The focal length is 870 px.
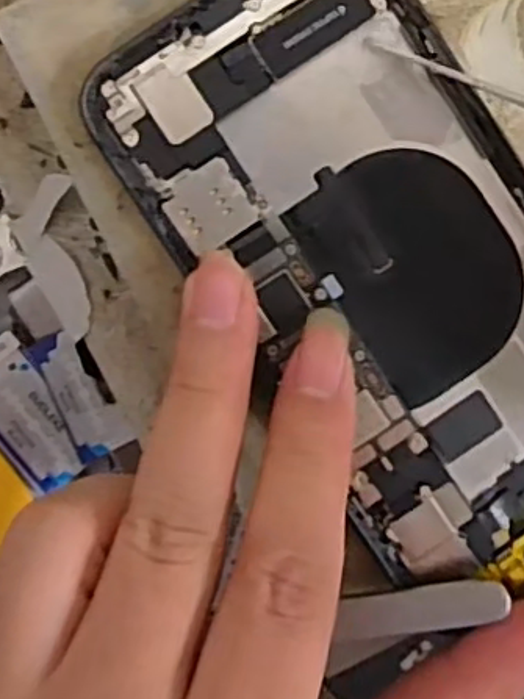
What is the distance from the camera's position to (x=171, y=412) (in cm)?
17.9

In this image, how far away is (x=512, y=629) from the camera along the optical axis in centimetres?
19.8

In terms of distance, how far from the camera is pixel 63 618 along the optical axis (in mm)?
173

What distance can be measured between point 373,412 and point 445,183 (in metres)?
0.05

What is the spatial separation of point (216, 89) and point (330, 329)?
5.7cm

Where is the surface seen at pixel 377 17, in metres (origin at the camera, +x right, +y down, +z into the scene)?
(0.026, -0.073, 0.185)

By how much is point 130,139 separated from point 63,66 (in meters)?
0.02

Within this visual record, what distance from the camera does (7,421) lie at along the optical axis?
0.30 m

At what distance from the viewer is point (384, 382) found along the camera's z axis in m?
0.20

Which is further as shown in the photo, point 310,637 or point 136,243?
point 136,243

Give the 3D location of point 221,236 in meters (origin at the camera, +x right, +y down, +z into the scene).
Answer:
(-0.009, -0.025, 0.187)

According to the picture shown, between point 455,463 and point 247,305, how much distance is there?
62 mm

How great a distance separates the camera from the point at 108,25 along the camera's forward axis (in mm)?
184

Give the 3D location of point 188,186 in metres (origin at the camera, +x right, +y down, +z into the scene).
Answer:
(-0.016, -0.036, 0.186)

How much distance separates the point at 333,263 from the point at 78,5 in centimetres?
8.1

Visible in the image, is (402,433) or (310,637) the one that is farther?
(402,433)

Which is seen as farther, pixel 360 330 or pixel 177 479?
pixel 360 330

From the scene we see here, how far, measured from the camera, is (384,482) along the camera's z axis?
7.90 inches

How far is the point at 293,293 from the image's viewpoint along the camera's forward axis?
0.19 meters

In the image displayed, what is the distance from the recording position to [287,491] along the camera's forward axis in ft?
0.57

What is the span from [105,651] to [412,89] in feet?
0.42
